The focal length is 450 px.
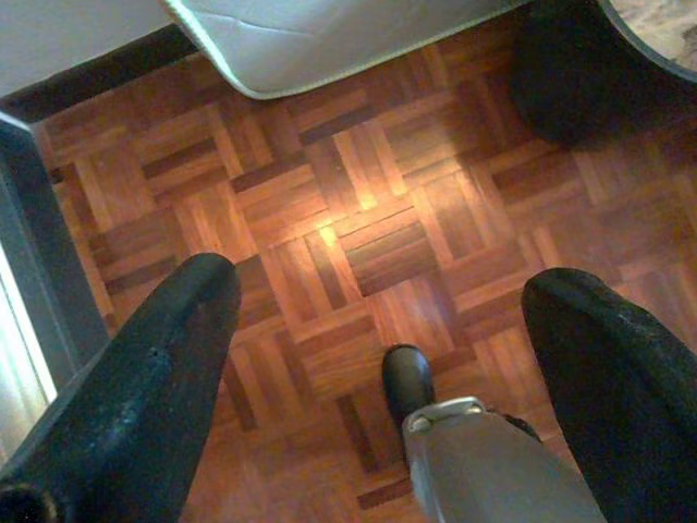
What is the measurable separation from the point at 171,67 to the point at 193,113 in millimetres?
81

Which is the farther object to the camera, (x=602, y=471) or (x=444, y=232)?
(x=444, y=232)

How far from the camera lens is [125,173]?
2.316ft

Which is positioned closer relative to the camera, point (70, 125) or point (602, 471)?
point (602, 471)

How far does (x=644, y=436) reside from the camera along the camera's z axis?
64mm

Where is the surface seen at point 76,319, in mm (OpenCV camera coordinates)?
(-416, 86, 667)

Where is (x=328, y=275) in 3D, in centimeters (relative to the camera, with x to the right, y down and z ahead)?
(-3.6, 1.9, 68.2)

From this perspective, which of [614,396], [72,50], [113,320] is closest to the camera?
[614,396]

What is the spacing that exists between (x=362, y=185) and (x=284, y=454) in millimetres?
431

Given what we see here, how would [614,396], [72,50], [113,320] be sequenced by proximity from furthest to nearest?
[113,320]
[72,50]
[614,396]

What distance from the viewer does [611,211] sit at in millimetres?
670

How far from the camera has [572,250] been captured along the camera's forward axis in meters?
0.670

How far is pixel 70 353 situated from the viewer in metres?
0.641

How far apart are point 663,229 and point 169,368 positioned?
0.780m

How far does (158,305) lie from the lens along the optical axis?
7.3cm

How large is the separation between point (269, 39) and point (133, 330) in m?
0.552

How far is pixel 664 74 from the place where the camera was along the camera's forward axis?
381 mm

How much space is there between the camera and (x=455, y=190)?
2.253 feet

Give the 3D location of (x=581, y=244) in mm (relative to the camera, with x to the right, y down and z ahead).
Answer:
(347, -28, 670)

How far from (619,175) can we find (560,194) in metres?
0.095

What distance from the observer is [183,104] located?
0.696 m

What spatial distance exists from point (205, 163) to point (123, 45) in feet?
0.659
